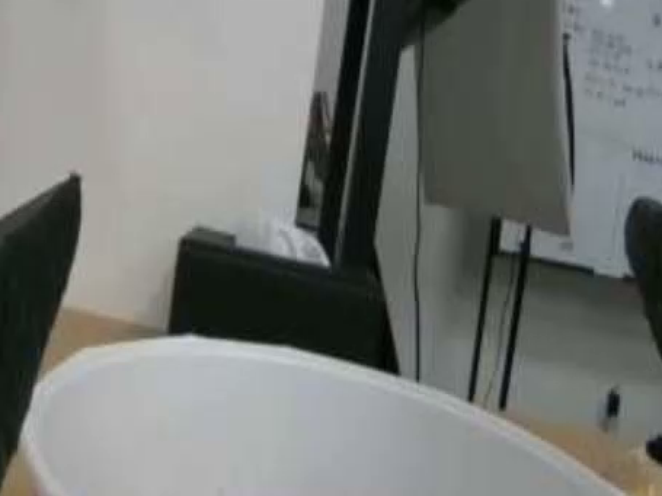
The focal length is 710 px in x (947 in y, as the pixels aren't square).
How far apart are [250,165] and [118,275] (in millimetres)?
175

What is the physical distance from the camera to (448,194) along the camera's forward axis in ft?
6.80

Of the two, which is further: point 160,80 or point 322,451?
point 160,80

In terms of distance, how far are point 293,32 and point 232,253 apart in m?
0.22

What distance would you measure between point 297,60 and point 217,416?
484 millimetres

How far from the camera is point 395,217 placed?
9.790ft

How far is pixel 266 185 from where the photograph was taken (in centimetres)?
78.7

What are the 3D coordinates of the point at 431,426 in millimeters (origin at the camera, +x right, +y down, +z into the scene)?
(49, 66, 356)

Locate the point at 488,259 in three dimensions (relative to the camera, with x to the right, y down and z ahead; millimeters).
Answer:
(611, 30, 2804)

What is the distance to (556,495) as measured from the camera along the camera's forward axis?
30.6cm

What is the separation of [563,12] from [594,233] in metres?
1.31

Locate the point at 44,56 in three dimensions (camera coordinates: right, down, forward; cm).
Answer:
(-31.7, -16.0, 75.9)

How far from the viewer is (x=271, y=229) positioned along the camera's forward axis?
72.3 cm

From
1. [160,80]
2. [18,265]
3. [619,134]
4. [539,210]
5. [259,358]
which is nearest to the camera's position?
[18,265]

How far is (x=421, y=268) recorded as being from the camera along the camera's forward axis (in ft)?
9.86

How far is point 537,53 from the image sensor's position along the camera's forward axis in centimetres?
171.0

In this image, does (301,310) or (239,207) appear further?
(239,207)

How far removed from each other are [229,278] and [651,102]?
257.5 cm

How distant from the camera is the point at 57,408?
0.842ft

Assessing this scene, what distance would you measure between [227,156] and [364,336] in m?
0.23

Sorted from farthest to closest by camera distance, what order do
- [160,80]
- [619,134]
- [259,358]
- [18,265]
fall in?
[619,134] → [160,80] → [259,358] → [18,265]

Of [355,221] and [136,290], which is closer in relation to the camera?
[136,290]

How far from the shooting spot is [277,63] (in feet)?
2.55
